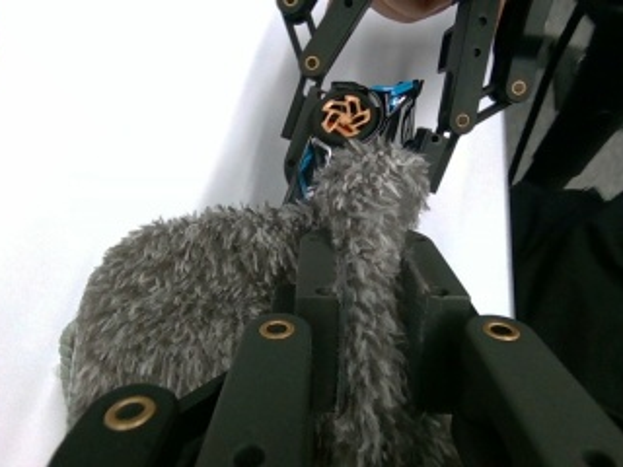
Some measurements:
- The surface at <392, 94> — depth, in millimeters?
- Roughly 144 millimeters.
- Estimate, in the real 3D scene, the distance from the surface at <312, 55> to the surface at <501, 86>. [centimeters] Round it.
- Roughly 7 centimeters.
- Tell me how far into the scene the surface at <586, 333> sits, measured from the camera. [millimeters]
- Roughly 268 millimeters.
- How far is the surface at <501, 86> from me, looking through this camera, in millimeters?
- Roughly 152 millimeters.
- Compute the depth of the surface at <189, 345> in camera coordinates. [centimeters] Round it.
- Roughly 9 centimeters.
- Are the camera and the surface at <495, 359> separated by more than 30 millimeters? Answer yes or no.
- Yes.
